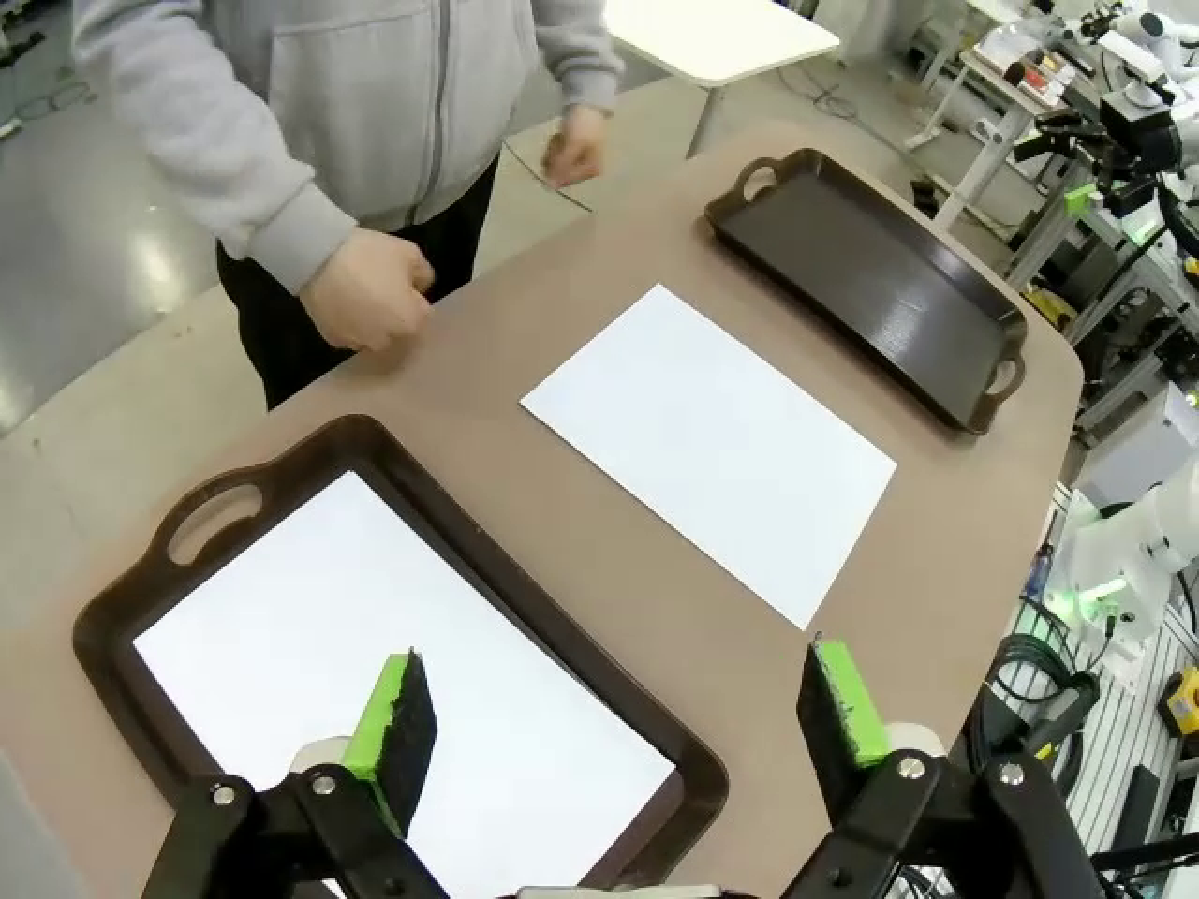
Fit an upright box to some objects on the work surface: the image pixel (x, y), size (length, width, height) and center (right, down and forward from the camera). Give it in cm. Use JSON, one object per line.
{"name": "brown plastic tray", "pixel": [692, 796], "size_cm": [42.0, 29.2, 2.3], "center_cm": [-14.9, 17.5, 39.4]}

